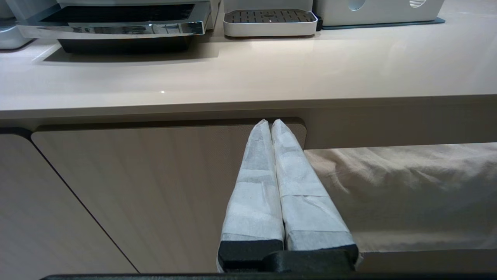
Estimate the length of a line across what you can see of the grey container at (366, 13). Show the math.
Physical size ≈ 28.6 cm
Opposite edges: (315, 13), (438, 13)
Size in the image = 438 − 315 = 123 px
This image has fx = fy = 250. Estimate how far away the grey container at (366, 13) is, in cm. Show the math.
Depth = focal length × physical size / size in the image = 250 × 28.6 / 123 = 58.1 cm
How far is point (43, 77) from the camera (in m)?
0.399
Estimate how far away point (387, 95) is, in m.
0.351
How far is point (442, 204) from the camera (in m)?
0.699
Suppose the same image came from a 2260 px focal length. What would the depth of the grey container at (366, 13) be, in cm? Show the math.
Depth = focal length × physical size / size in the image = 2260 × 28.6 / 123 = 525.5 cm
